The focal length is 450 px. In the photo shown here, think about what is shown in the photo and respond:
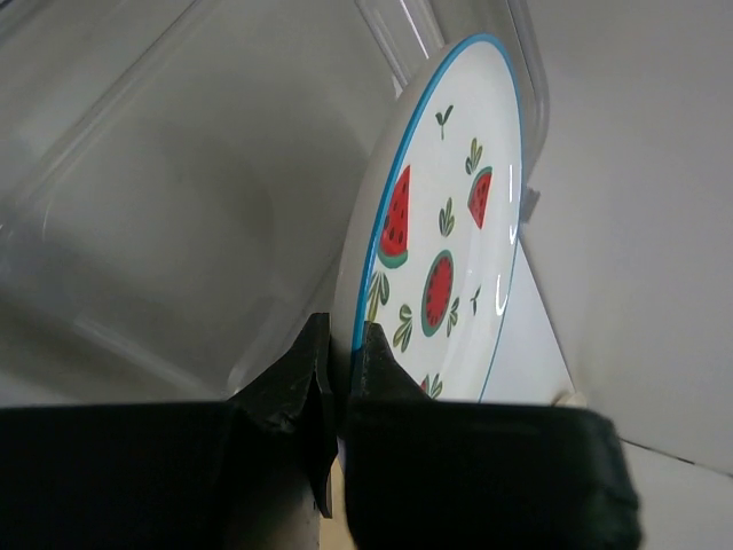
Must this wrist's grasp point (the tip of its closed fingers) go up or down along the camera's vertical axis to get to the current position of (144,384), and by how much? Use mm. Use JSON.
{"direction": "down", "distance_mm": 44}

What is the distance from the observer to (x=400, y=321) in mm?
182

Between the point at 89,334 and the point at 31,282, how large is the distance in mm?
37

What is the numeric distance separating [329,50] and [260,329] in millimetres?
204

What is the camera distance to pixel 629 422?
0.881 metres

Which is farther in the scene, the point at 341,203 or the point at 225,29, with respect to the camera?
the point at 341,203

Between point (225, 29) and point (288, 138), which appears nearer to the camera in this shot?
point (225, 29)

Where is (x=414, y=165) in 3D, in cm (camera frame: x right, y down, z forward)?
(1.7, -4.2, 16.5)

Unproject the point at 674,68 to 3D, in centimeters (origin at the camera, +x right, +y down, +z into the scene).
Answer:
(24.0, -16.5, 34.8)

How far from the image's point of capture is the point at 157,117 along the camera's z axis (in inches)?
9.52

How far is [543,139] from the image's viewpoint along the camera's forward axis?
16.03 inches

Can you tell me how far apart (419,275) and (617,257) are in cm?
45.5

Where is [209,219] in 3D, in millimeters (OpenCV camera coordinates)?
(-95, -36, 272)

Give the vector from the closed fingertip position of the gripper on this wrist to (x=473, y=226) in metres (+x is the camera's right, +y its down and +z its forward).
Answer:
(0.063, -0.045, 0.092)

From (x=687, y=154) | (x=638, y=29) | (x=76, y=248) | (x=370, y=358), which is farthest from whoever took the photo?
(x=687, y=154)

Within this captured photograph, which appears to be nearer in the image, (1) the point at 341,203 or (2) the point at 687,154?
(1) the point at 341,203

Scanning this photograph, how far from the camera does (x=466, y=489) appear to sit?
31 mm

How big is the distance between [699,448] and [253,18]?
3.247 ft

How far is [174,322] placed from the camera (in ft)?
0.869

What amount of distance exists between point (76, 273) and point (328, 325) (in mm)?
164

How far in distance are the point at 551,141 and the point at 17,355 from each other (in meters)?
0.471

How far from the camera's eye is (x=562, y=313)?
702mm

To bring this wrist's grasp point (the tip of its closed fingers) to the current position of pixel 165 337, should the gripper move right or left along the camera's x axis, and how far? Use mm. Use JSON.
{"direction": "left", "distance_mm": 111}

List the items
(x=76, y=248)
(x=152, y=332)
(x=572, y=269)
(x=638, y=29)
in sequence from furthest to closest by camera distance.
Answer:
(x=572, y=269)
(x=638, y=29)
(x=152, y=332)
(x=76, y=248)

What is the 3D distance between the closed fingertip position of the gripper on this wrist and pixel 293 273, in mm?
184

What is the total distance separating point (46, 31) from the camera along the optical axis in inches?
7.93

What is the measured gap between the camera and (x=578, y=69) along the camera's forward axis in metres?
0.387
